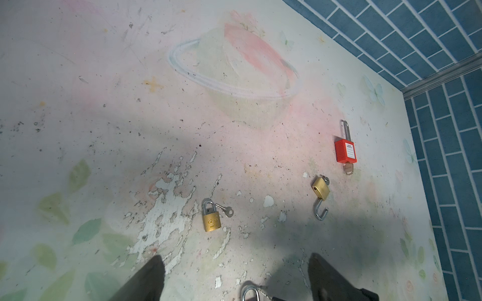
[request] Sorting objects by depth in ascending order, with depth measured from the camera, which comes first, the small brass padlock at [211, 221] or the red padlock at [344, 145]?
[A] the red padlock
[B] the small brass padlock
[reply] B
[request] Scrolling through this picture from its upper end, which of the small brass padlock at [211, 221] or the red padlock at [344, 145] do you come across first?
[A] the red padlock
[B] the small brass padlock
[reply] A
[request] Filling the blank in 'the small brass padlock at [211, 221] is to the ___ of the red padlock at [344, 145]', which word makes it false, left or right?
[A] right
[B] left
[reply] A
